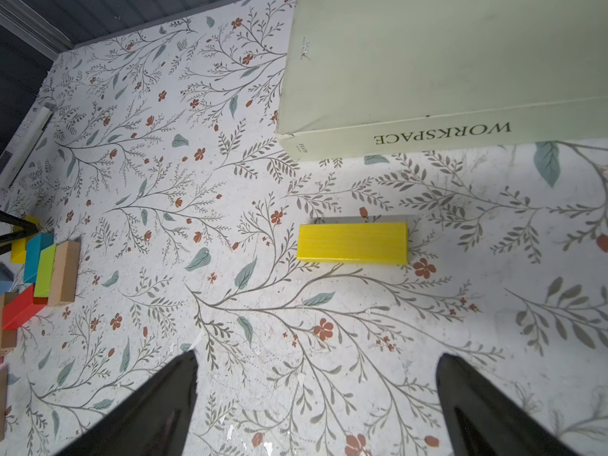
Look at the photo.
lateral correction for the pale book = Right.
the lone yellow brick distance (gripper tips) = 4.6 inches.
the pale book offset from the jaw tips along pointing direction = 6.4 inches.
